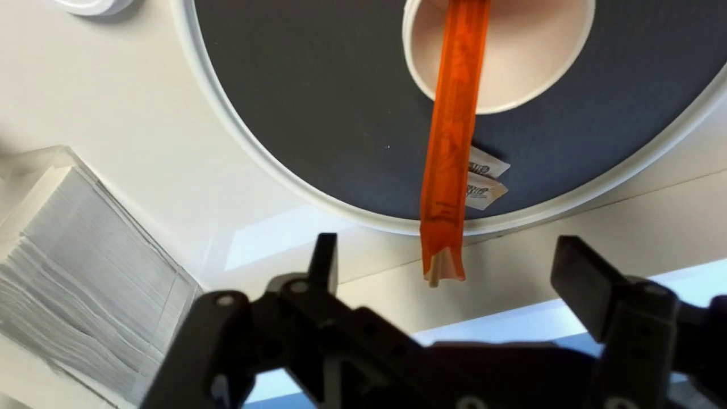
[INFO] the point at <584, 70> range from camera: 0.34m.
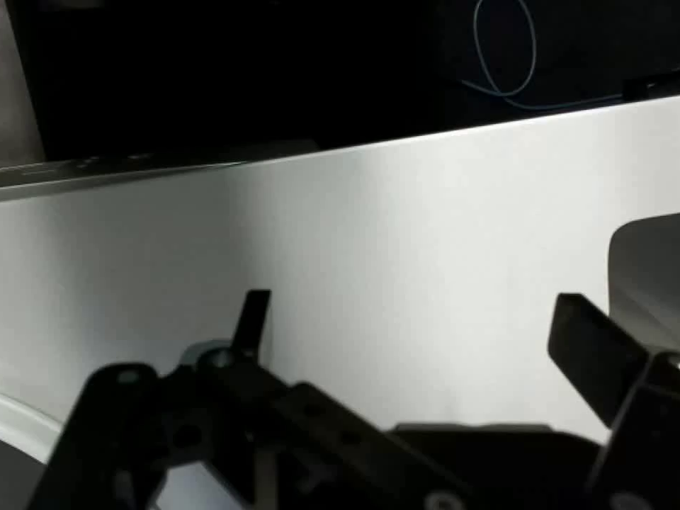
[INFO] the point at <673, 184> range from camera: 0.39m.
